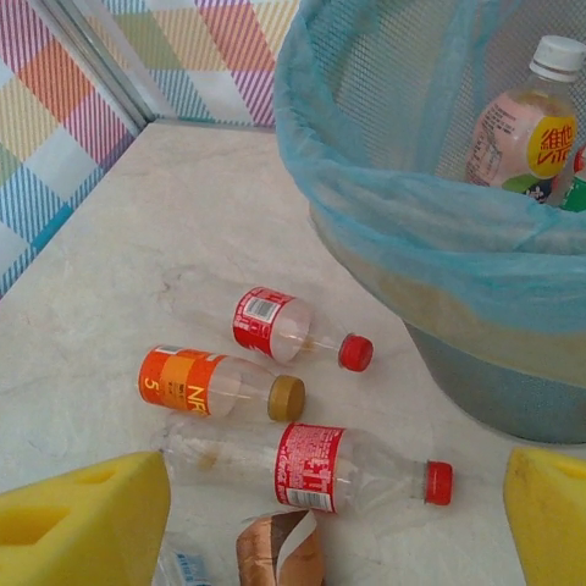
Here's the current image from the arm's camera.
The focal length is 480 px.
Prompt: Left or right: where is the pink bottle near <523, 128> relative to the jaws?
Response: right

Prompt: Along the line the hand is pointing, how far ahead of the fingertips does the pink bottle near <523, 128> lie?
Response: approximately 264 millimeters

